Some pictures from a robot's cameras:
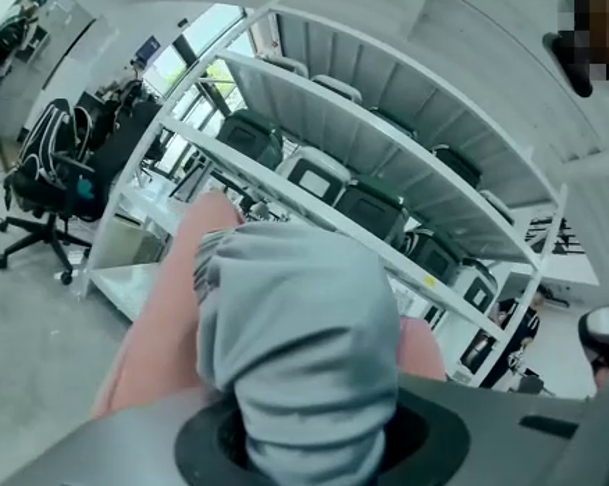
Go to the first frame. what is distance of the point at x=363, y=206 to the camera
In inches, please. 33.1
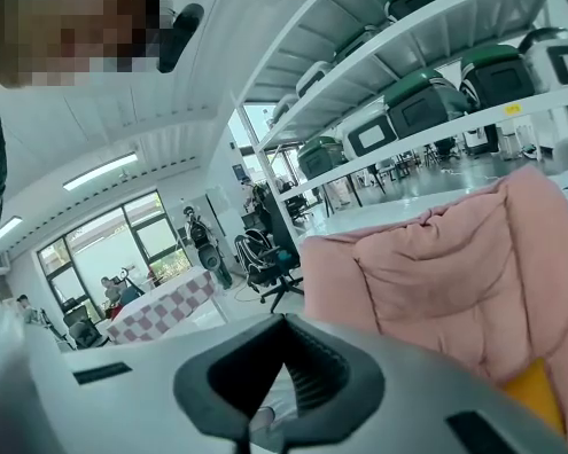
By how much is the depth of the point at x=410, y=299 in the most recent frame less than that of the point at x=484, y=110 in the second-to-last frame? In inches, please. 39.4
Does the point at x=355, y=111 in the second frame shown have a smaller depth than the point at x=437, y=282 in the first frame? no
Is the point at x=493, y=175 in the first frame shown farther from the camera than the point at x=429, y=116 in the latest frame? yes
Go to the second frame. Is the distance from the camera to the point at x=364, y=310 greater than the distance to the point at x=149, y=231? no
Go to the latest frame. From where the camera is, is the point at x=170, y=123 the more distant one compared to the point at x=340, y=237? yes
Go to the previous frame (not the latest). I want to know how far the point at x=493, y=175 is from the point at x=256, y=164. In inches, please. 53.4
